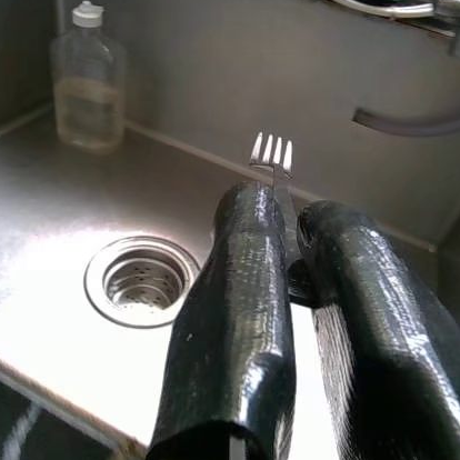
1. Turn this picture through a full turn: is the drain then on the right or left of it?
left
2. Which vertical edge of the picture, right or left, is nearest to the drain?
left
